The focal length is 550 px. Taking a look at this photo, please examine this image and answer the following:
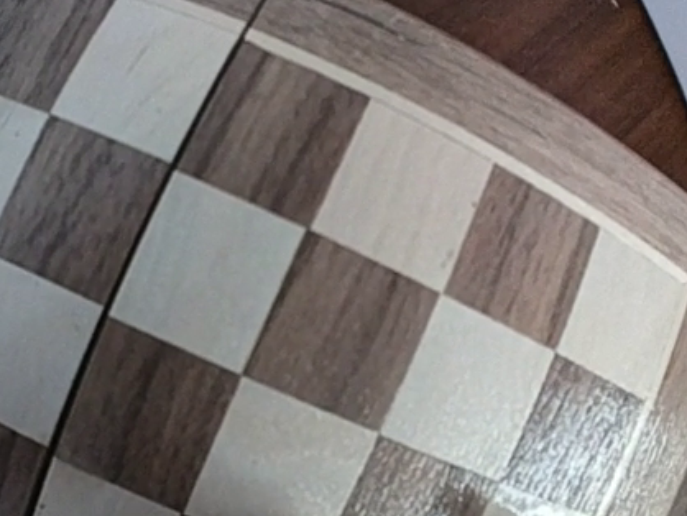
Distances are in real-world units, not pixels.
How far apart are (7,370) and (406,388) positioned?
8.0 cm

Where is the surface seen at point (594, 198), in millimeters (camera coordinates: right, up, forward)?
(58, 15, 119)

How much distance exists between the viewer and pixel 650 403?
0.118 m

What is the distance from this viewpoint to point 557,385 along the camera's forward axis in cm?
11.4

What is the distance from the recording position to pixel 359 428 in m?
0.105

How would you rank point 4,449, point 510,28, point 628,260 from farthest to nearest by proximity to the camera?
point 510,28, point 628,260, point 4,449

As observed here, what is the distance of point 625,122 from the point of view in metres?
0.153

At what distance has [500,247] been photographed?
0.372ft

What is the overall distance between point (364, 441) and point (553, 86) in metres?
0.112

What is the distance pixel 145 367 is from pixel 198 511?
0.100 feet

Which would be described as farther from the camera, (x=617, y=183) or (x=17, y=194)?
(x=617, y=183)

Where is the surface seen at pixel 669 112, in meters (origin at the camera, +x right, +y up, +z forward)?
(0.106, 0.050, 0.157)

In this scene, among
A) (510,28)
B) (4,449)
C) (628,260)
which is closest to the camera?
(4,449)

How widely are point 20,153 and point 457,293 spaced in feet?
0.307

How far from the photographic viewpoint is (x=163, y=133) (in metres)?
0.103

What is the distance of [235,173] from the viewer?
0.105m

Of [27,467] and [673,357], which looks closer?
[27,467]

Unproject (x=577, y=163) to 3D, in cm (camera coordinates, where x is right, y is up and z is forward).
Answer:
(5.4, 2.2, 11.9)

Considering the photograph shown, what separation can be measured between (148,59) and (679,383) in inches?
5.66

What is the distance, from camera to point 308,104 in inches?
4.29

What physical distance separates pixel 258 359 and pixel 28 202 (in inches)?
2.20

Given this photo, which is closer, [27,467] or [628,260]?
[27,467]

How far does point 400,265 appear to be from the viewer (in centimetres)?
10.9
